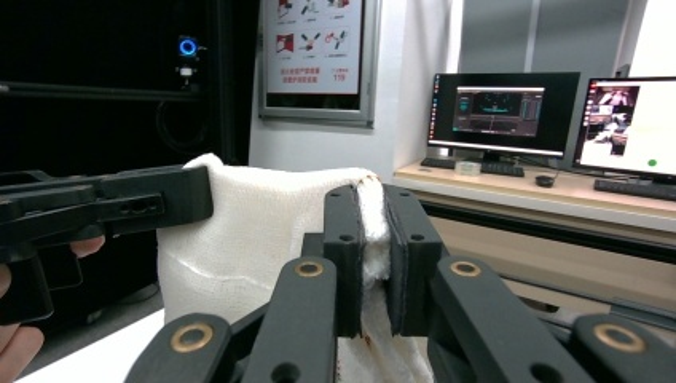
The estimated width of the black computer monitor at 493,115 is 369 mm.
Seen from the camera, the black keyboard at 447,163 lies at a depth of 1570 mm.
